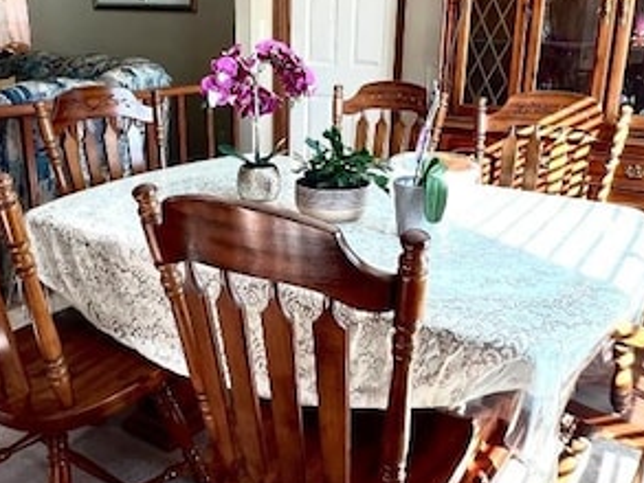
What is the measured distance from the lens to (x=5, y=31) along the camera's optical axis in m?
9.09

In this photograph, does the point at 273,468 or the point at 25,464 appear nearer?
the point at 273,468

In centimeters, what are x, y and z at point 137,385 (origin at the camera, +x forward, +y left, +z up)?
(155, 44, -34)

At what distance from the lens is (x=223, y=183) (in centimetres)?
199

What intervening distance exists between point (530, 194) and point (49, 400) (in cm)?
141

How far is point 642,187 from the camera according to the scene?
2.88 m

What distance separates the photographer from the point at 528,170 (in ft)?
7.74

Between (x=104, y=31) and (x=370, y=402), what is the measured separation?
504 cm

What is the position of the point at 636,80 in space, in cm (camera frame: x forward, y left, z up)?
(293, -132, 68)

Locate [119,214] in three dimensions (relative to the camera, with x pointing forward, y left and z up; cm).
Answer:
(169, 52, 7)

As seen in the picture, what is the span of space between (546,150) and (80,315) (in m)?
1.66

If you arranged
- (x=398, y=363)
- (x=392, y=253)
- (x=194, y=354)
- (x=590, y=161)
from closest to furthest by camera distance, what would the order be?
(x=398, y=363)
(x=194, y=354)
(x=392, y=253)
(x=590, y=161)

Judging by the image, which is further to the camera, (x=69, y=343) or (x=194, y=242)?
(x=69, y=343)

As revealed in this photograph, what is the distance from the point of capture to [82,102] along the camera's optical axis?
2.10 meters

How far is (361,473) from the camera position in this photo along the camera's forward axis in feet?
4.05

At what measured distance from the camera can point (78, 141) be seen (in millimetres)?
2131

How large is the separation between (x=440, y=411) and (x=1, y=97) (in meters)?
2.37

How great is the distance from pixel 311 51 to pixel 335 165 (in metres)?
2.51

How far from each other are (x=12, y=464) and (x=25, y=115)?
1505 millimetres

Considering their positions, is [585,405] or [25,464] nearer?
[585,405]

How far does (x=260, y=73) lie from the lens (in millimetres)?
1658

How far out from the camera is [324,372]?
1.00 meters

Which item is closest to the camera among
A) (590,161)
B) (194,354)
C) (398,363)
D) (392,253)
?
(398,363)
